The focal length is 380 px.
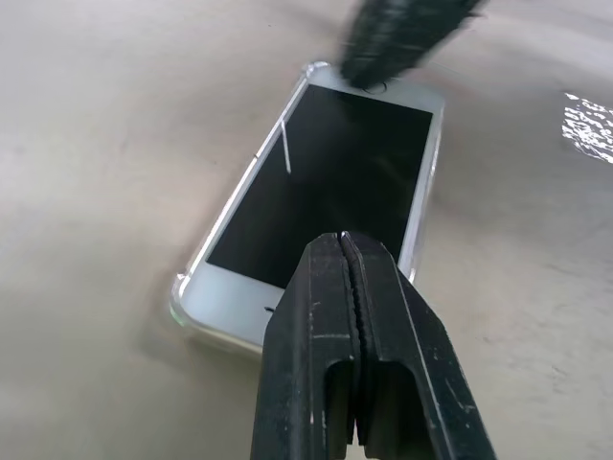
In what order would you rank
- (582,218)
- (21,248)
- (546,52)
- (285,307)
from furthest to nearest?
(546,52) → (582,218) → (21,248) → (285,307)

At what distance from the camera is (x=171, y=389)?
0.090m

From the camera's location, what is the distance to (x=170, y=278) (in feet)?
0.349

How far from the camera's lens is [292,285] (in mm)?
75

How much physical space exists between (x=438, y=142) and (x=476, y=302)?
0.214 feet

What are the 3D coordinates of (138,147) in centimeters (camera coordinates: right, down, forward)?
(-5.9, -2.9, 13.0)

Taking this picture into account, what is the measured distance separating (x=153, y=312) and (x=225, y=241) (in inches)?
1.12

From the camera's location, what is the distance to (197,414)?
0.289ft

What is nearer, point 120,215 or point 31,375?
point 31,375

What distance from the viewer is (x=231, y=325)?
99 mm

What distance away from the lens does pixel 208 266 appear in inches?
4.29

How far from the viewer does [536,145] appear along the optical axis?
16.0 cm

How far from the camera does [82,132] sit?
13.0cm

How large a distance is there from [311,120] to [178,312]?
0.087 meters

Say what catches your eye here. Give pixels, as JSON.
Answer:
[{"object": "clear plastic phone case", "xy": [179, 310]}]

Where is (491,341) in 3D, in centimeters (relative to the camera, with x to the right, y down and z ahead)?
(5.4, 3.3, 11.0)

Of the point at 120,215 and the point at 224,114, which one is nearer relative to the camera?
the point at 120,215

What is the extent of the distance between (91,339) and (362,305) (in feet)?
0.240
